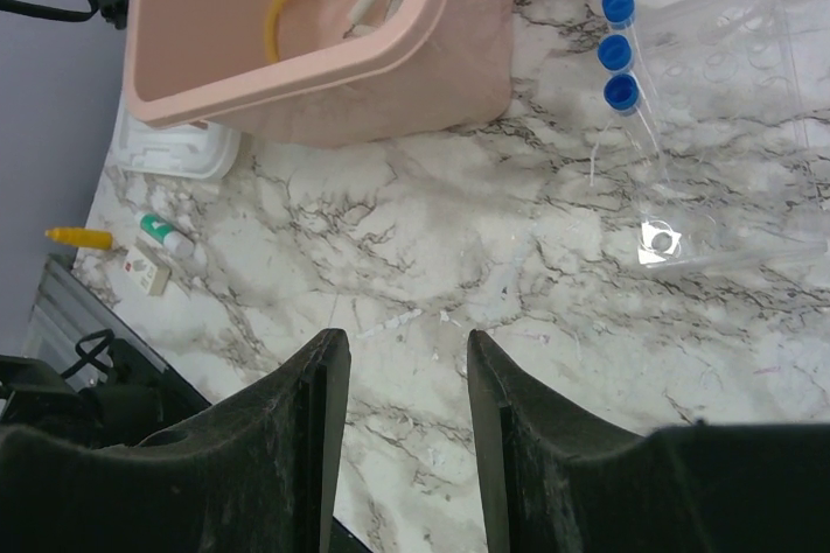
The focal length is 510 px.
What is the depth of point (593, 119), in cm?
30.0
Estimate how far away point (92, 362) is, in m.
0.517
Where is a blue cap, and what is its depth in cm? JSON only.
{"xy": [615, 48], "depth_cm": 21.1}
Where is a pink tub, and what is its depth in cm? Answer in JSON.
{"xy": [409, 79], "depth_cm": 24.1}
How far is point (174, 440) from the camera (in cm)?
7.0
